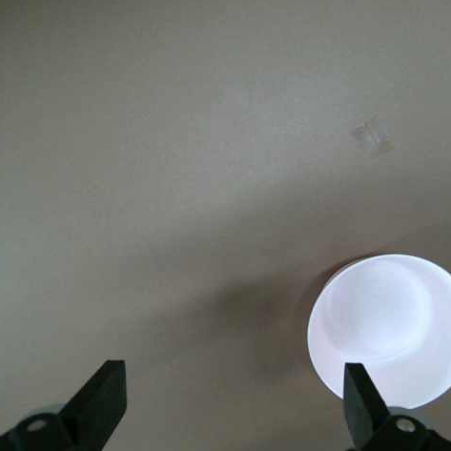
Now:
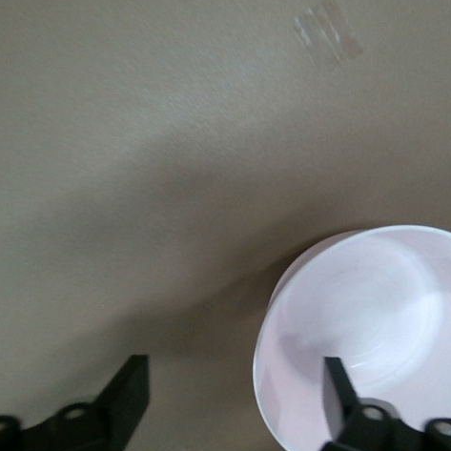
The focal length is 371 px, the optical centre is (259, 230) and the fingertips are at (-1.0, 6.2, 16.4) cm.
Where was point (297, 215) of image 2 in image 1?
[342, 243]
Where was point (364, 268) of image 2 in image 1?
[382, 280]
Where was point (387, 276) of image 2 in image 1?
[396, 286]
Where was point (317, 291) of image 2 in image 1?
[350, 292]
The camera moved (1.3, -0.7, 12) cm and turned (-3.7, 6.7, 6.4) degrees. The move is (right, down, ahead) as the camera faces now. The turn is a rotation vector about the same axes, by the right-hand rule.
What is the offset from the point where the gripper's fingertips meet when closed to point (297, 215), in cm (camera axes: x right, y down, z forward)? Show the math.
In image 1: (342, 243)
Lens distortion: small
With the camera's turn undone = (342, 243) rotated by (3.7, -6.7, -6.4) degrees = (297, 212)
Parallax in y = 212 - 215 = -3 px, too small to triangulate
Depth ~ 18.3 cm
Right of the camera = (x - centre x) * depth / focal length = (297 - 259) * 18.3 / 371 = 1.9 cm
Down from the camera = (y - centre y) * depth / focal length = (215 - 230) * 18.3 / 371 = -0.7 cm
From the fingertips = (right, down, depth) - fingertips = (1.9, -0.7, 18.3) - (-1.0, 6.2, 16.4) = (2.9, -6.9, 1.9) cm
Would closing now pinch that exact spot? no
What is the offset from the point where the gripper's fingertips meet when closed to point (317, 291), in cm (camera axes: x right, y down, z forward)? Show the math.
In image 1: (350, 292)
Lens distortion: small
With the camera's turn undone = (350, 292) rotated by (3.7, -6.7, -6.4) degrees = (309, 259)
Parallax in y = 259 - 291 = -32 px
Pixels from centre = 259 - 230 = 29 px
Depth = (focal length * move down - pixels from centre * move ahead) / parallax = (371 * (-0.7) - 29 * 12) / (-32) = (-259.7 - 348) / (-32) = -607.7 / (-32) = 19.0 cm
Right of the camera = (x - centre x) * depth / focal length = (317 - 259) * 19.0 / 371 = 3.0 cm
Down from the camera = (y - centre y) * depth / focal length = (291 - 230) * 19.0 / 371 = 3.1 cm
From the fingertips = (right, down, depth) - fingertips = (3.0, 3.1, 19.0) - (-1.0, 6.2, 16.4) = (4.0, -3.1, 2.6) cm
Would closing now pinch that exact spot? no
